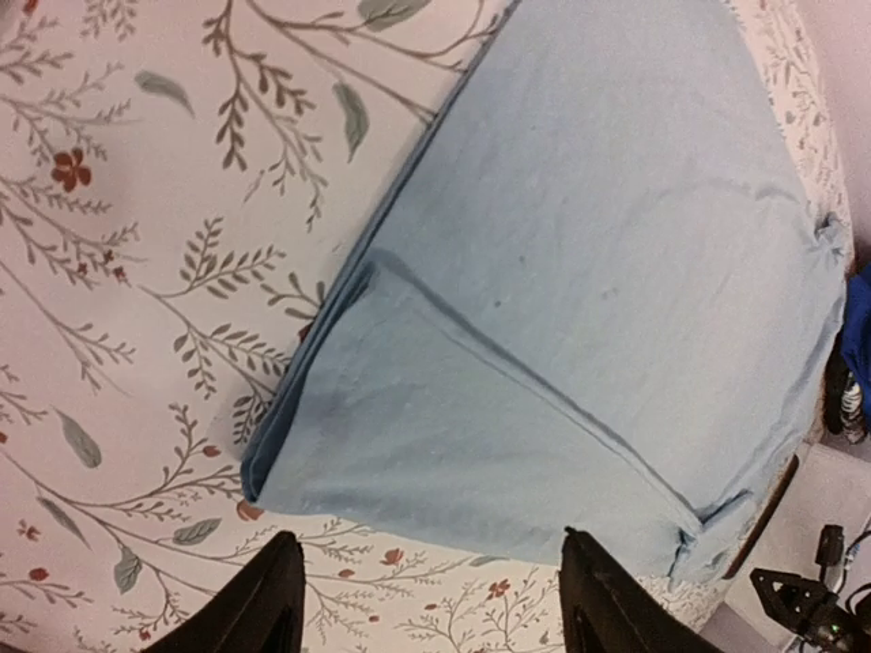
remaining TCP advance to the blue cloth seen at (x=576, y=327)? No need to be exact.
140mm

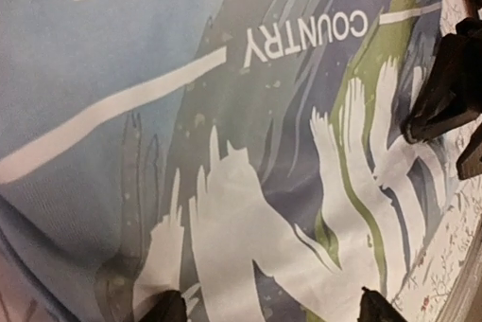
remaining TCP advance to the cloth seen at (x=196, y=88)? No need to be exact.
38mm

